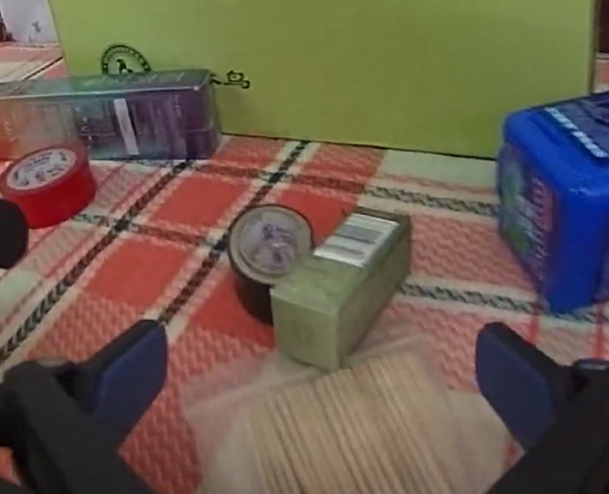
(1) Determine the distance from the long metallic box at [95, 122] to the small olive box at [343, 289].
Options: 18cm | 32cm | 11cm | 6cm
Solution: 18cm
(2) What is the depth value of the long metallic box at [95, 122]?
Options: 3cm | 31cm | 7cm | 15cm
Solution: 31cm
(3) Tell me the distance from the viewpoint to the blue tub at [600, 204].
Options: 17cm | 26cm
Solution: 17cm
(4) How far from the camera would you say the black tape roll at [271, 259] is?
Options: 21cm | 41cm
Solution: 21cm
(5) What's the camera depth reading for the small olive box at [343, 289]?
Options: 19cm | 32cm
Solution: 19cm
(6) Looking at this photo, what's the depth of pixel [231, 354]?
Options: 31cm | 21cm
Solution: 21cm
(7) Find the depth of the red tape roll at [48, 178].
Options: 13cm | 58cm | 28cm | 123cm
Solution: 28cm
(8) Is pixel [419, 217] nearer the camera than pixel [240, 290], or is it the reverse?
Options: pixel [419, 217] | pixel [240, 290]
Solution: pixel [240, 290]
